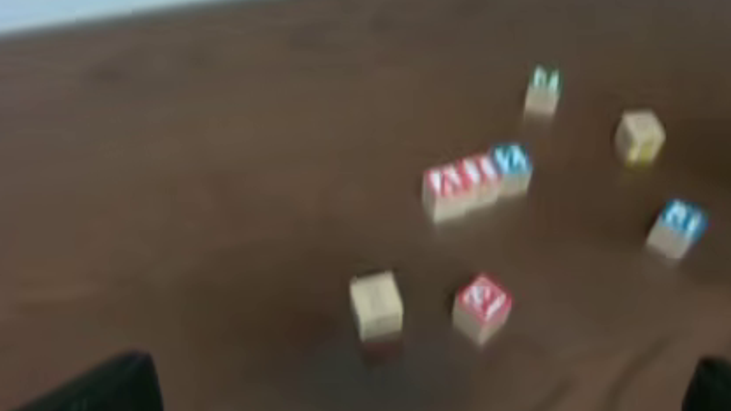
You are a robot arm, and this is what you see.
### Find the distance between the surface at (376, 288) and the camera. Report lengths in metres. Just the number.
0.39

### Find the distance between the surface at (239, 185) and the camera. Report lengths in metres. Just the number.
0.49

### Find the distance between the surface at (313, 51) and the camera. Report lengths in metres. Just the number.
0.60

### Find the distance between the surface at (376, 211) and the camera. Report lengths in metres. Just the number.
0.47

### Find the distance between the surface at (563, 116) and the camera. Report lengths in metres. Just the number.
0.54

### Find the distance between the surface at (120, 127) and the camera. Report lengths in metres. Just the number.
0.53

